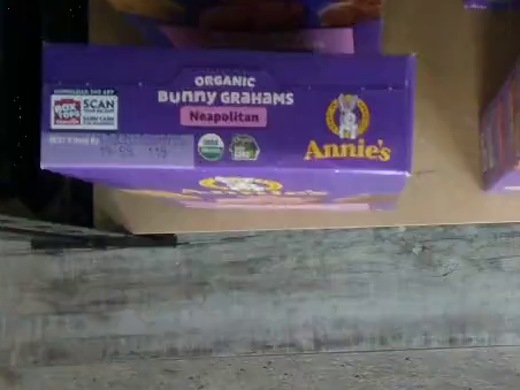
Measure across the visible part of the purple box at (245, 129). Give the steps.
Actual size: about 13.6 cm
Endpoints: (42, 122), (412, 135)
Size in pixels = sqrt((412 - 42)^2 + (135 - 122)^2) = 370 px
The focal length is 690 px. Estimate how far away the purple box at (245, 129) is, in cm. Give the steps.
Depth = focal length * actual size / size in pixels = 690 * 13.6 / 370 = 25.4 cm
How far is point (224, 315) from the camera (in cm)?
52.5
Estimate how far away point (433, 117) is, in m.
0.452
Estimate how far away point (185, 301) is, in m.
0.528
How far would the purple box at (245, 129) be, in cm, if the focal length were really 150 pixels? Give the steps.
Depth = focal length * actual size / size in pixels = 150 * 13.6 / 370 = 5.5 cm
